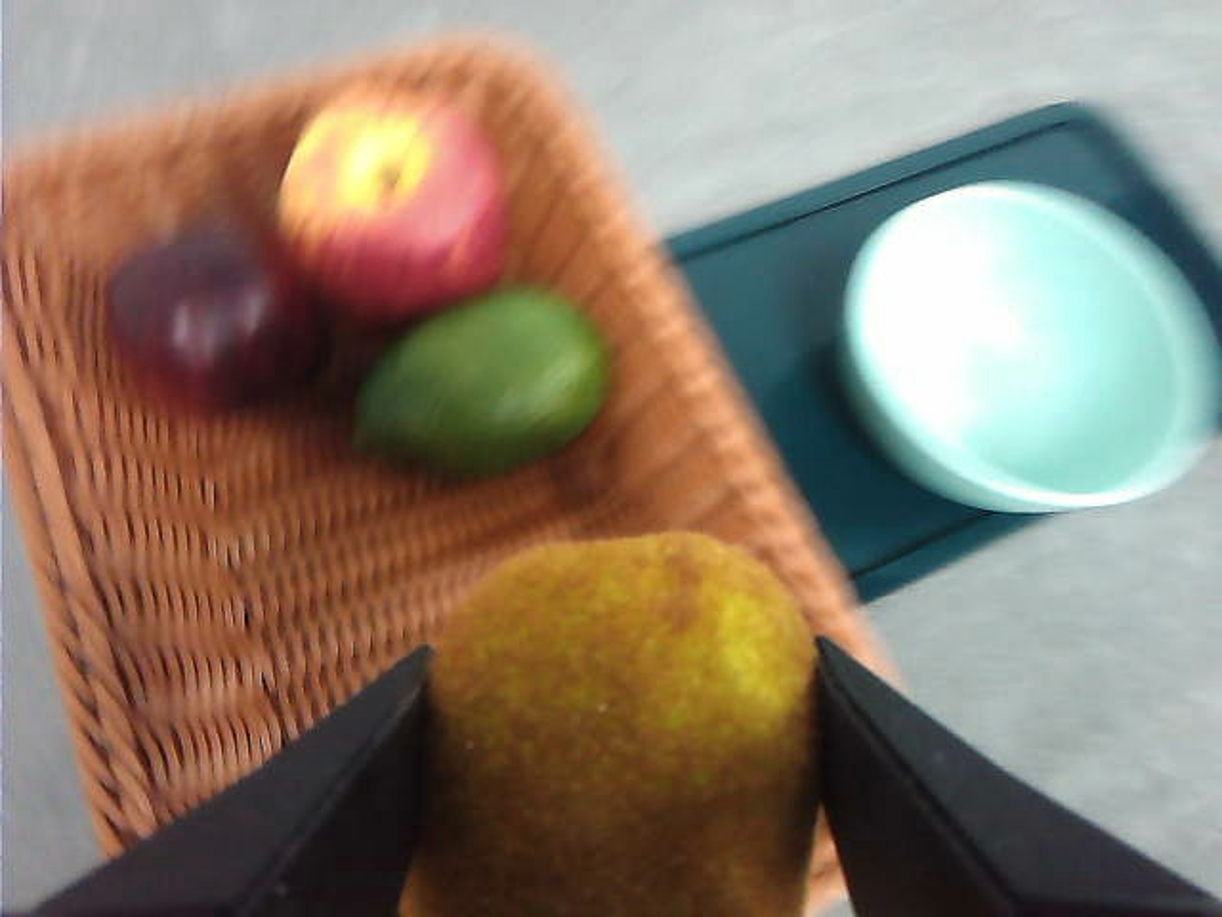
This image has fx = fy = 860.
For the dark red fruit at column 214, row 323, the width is 5.3 cm.
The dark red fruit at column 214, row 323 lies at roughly 24.9 cm from the camera.
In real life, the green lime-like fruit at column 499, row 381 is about 8.3 cm long.
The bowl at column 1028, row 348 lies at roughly 34.9 cm from the camera.
